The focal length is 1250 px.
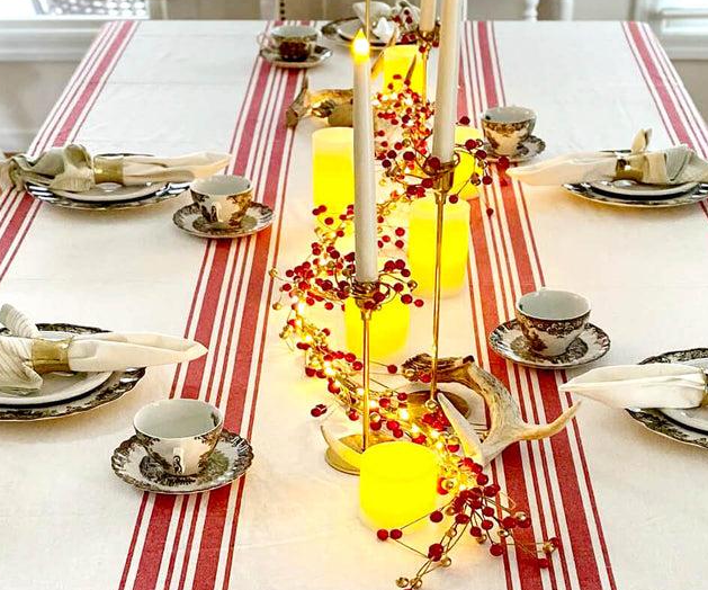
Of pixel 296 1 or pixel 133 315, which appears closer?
pixel 133 315

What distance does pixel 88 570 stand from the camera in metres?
1.00

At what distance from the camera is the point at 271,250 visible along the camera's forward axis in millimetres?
1547

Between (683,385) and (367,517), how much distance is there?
34 centimetres

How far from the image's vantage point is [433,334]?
1.19m

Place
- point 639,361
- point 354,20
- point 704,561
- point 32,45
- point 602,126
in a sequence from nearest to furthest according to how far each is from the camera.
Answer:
1. point 704,561
2. point 639,361
3. point 602,126
4. point 354,20
5. point 32,45

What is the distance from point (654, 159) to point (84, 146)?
0.82 metres

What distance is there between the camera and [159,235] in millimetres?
1591

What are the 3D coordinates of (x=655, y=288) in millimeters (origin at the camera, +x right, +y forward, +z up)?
(348, 1444, 7)

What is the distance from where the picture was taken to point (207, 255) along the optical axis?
1537 mm

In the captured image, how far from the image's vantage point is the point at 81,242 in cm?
157

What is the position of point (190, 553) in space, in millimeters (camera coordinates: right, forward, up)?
(-134, 1018, -212)

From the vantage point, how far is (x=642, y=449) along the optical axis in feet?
3.79

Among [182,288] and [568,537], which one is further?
[182,288]

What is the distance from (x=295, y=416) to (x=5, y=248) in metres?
0.53

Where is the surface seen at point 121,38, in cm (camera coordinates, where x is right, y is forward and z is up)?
(-43, 236, 47)

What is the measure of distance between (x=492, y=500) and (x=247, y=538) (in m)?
0.21

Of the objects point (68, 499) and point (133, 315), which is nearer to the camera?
point (68, 499)

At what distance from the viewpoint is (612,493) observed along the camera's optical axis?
3.58 ft

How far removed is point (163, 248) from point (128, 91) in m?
0.62

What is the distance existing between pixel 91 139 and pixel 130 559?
39.9 inches

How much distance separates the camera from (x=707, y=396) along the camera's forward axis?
1177mm

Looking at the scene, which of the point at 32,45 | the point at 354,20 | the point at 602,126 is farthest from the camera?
the point at 32,45
